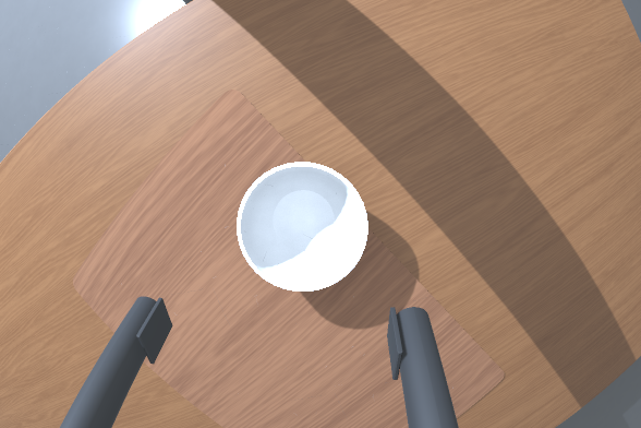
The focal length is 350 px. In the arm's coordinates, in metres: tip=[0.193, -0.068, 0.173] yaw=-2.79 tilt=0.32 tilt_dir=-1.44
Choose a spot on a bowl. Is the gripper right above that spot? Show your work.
Bowl: at (302, 226)
Spot straight below the gripper: (298, 223)
Gap right in the image ≈ 0.003 m
Gap up in the image ≈ -0.002 m
Image right, in the arm's axes = (cos(yaw), sin(yaw)) = (cos(-2.79), sin(-2.79)) = (-0.939, -0.344)
Image up, in the arm's axes = (-sin(yaw), cos(yaw)) = (0.344, -0.939)
Move = gap right × image right + gap up × image up = 0.003 × (-0.939, -0.344) + (-0.002) × (0.344, -0.939) = (-0.004, 0.001) m
New position = tip + move = (0.193, -0.068) + (-0.004, 0.001) = (0.189, -0.067) m
Length of the move = √((-0.004)² + 0.001²) = 0.004 m
Lined up (within 0.02 m)? 0.004 < 0.02, so yes
